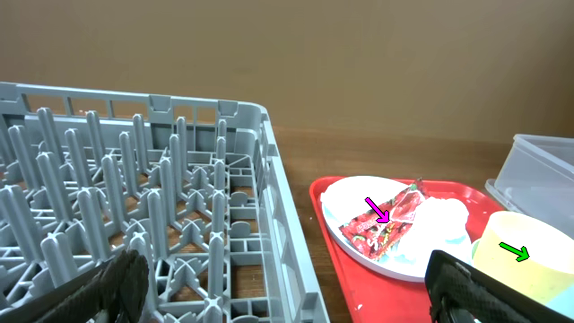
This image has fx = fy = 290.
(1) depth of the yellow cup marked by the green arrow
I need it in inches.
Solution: 9.5 inches
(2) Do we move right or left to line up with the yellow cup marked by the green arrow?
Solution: Right
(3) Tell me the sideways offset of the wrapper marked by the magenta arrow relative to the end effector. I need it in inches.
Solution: 4.6 inches right
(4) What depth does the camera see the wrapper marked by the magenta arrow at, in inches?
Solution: 13.6 inches
